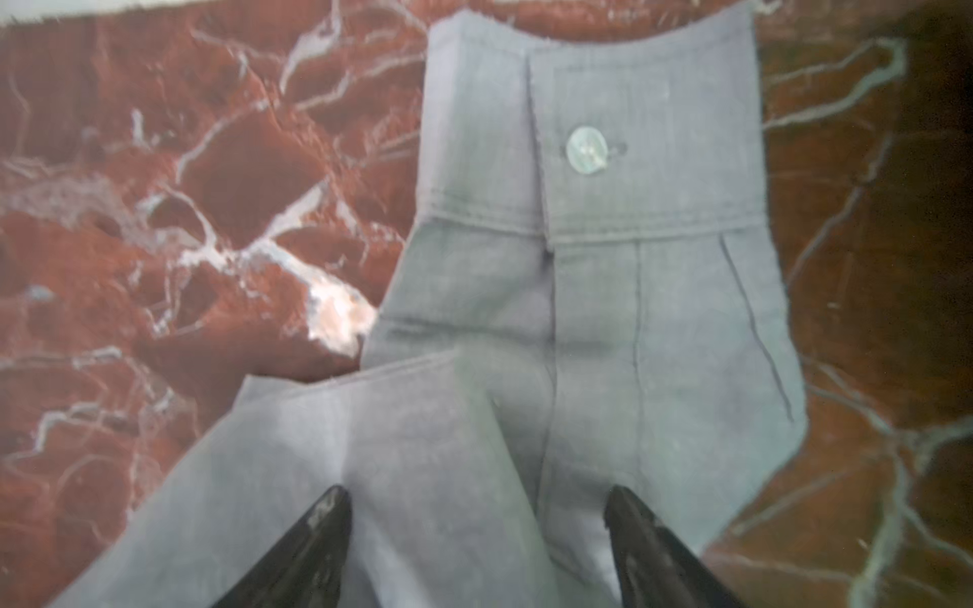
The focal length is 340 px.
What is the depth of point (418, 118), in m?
0.11
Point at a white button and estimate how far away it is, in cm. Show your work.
Position in the image: (586, 150)
Edge pixels: (579, 126), (594, 172)
Apparent span = sqrt((594 - 579)**2 + (172 - 126)**2) = 48 px
True span ~ 1.3 cm
Depth = focal length * true span / apparent span = 340 * 1.3 / 48 = 9.2 cm
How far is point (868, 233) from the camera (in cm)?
10.1
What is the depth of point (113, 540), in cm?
11.9
